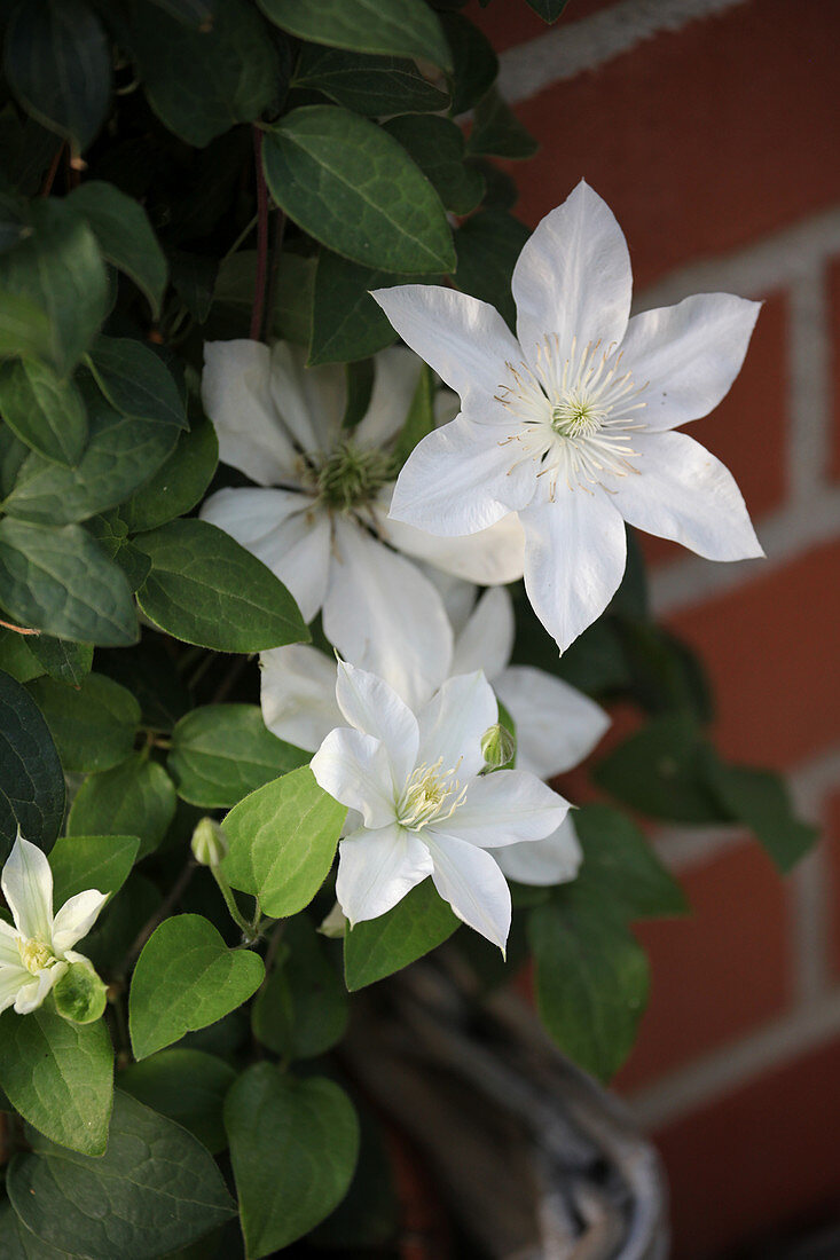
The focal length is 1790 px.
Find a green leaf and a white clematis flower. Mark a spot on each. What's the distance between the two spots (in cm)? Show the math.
Green leaf: at (588, 979), depth ≈ 58.8 cm
White clematis flower: at (574, 416), depth ≈ 49.2 cm
Offset in the image plane ≈ 17.4 cm
Depth offset = 58.8 − 49.2 = 9.6 cm
Straight-line distance = √(offset in the image plane² + depth offset²) = √(17.4² + 9.6²) = 19.9 cm
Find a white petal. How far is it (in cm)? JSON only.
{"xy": [385, 615], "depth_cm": 52.3}
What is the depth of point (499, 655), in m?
0.55
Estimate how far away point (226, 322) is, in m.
0.52
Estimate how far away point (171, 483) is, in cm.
48.3
